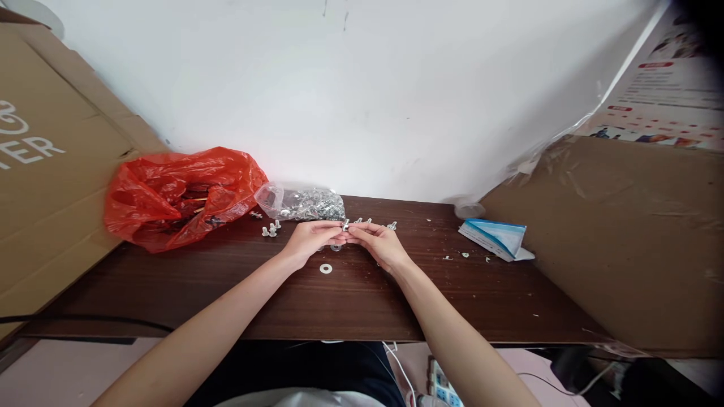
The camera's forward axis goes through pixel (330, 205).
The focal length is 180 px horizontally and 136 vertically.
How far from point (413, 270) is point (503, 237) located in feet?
0.942

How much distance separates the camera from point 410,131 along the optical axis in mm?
417

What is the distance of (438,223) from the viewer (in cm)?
46.9

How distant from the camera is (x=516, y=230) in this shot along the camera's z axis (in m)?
0.376

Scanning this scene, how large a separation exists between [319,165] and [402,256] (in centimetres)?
39.5

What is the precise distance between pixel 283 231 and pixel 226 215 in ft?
0.368

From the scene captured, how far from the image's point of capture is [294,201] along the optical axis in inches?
17.97

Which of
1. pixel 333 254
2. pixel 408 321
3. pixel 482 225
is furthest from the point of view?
pixel 482 225

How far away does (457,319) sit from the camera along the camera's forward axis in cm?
22.2

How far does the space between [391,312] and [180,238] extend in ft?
1.201

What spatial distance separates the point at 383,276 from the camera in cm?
31.5

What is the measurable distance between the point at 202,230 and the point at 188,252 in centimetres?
5.9

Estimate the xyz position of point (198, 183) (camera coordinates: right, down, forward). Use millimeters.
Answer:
(-337, -76, 466)

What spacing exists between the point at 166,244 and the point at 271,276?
0.206 m

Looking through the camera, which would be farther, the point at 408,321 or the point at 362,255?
the point at 362,255

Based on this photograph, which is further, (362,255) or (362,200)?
(362,200)

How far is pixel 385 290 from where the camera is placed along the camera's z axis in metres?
0.294

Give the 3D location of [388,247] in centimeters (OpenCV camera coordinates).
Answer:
(8.9, 8.5, 27.9)

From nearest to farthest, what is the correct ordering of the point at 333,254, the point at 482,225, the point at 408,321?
the point at 408,321 < the point at 333,254 < the point at 482,225

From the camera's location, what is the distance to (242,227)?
373 millimetres

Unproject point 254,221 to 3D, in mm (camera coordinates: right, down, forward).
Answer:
(-163, 43, 390)

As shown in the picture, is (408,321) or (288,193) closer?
(408,321)

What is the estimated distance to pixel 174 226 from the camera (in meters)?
0.357
